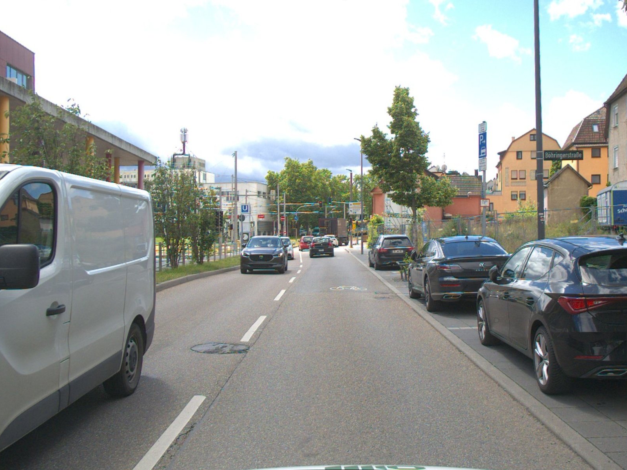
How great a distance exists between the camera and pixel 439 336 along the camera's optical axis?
9635mm

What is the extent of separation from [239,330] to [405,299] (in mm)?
5857

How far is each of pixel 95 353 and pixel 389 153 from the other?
16600 millimetres

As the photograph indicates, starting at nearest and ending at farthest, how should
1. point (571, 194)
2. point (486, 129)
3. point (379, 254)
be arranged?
1. point (486, 129)
2. point (379, 254)
3. point (571, 194)

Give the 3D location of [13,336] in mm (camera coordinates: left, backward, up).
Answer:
(1688, -3656, -545)

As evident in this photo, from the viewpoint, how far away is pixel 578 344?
5.47 m

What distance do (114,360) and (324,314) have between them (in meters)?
7.18

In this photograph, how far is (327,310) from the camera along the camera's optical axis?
13060 mm

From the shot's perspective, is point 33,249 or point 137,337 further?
point 137,337

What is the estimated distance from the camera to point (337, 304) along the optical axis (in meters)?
14.1

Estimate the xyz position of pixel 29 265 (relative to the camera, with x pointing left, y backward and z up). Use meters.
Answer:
(1.62, -3.69, -0.17)

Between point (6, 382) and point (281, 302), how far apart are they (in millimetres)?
11071

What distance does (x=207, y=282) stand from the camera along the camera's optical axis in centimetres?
1931

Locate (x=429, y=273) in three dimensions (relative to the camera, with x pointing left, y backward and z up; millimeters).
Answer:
(-2303, -12476, -734)

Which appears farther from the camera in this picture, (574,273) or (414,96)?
(414,96)

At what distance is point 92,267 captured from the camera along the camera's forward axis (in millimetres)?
4841

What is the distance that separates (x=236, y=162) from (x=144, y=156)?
130 ft

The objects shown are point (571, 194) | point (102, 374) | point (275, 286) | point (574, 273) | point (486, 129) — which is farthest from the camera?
point (571, 194)

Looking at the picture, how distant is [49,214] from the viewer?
4.19m

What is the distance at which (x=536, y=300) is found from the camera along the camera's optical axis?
243 inches

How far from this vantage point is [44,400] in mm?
4052

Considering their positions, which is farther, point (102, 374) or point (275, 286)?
point (275, 286)

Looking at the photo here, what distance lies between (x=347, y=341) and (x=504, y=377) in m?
2.88
